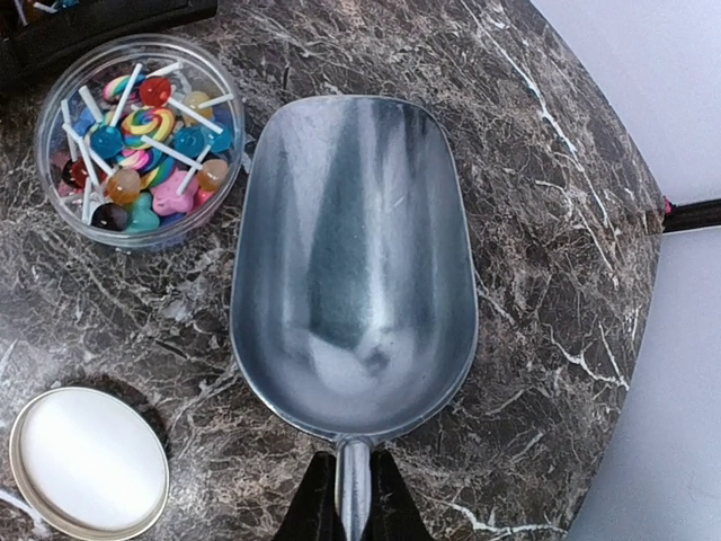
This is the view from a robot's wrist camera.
point (350, 514) z-depth: 70mm.
farther of point (397, 498) and point (243, 56): Point (243, 56).
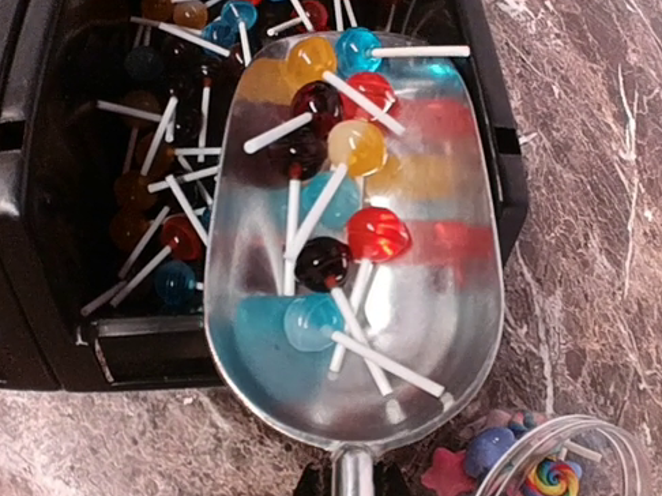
point (192, 284) z-depth: 146mm.
farther of point (113, 63) and point (586, 281): Point (586, 281).
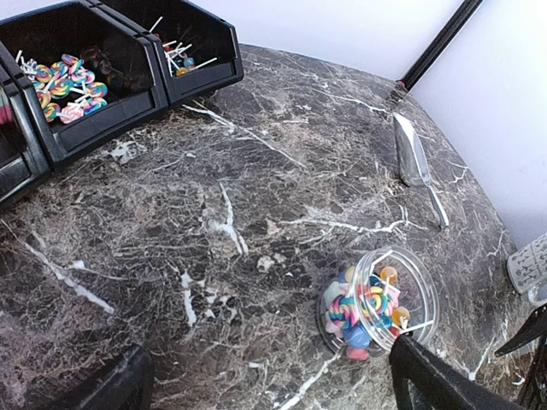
point (246, 139) z-depth: 310mm.
farther of point (467, 42) and point (34, 209): Point (467, 42).
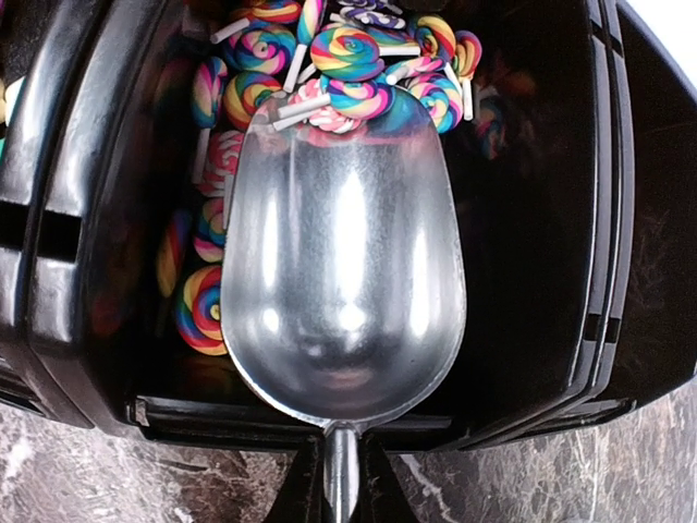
point (450, 38) z-depth: 117mm.
farther of point (429, 149) and point (592, 368): Point (429, 149).
